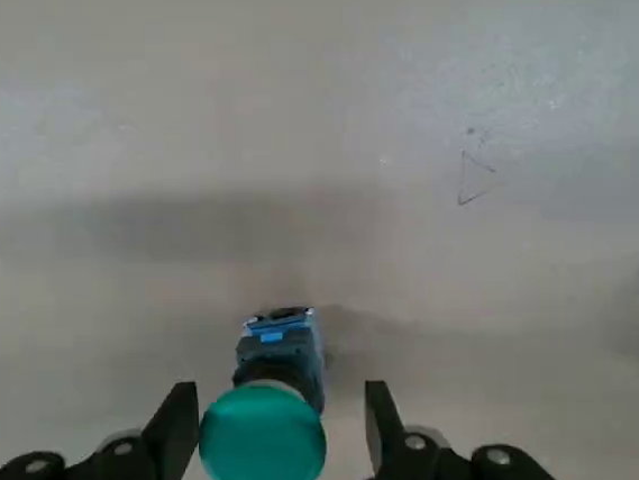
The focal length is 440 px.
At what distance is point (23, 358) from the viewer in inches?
8.25

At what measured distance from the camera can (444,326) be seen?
7.63 inches

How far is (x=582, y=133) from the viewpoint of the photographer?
177mm

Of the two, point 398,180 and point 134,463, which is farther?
point 398,180

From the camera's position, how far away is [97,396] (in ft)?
0.691

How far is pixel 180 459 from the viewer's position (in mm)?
125

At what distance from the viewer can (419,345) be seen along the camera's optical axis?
0.196m

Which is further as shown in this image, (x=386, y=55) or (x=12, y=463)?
(x=386, y=55)

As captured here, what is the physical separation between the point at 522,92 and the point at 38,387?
0.261 meters

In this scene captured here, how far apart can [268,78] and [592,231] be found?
0.149 m

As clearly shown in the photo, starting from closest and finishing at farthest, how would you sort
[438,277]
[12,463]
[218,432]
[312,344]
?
[12,463] → [218,432] → [312,344] → [438,277]

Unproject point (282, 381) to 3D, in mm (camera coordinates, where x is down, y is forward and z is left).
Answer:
(45, 139, 12)

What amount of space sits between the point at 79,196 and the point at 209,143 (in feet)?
0.216

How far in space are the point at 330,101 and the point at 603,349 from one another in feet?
0.522

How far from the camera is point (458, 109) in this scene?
178 mm

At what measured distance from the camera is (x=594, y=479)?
7.94 inches

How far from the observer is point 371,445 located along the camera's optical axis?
0.439ft

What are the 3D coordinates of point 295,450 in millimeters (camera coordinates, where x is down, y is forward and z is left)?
(61, 126, 7)

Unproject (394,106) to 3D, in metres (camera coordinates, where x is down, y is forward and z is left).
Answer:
(-0.055, 0.179, -0.031)

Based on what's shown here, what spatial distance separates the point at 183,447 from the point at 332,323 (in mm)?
86

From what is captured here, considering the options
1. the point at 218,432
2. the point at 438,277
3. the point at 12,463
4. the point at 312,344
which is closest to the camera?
the point at 12,463

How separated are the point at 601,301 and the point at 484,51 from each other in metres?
0.116

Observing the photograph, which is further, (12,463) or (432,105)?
(432,105)
